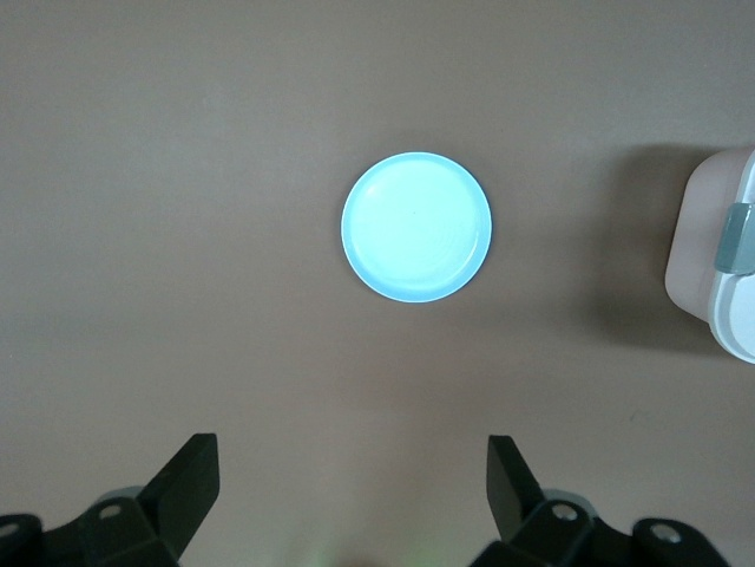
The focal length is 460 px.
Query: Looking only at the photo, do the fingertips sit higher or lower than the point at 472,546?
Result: In the photo, the fingertips appear higher than the point at 472,546.
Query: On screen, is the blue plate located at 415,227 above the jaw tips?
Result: Yes.
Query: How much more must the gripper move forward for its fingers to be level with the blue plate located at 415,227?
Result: Measured along the approach axis, the fingertips are short of the blue plate located at 415,227 by 0.427 m.
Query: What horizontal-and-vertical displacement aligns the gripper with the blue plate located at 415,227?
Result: Lining the jaws up with the blue plate located at 415,227 requires a translation of 0.053 m to the right and 0.103 m up.
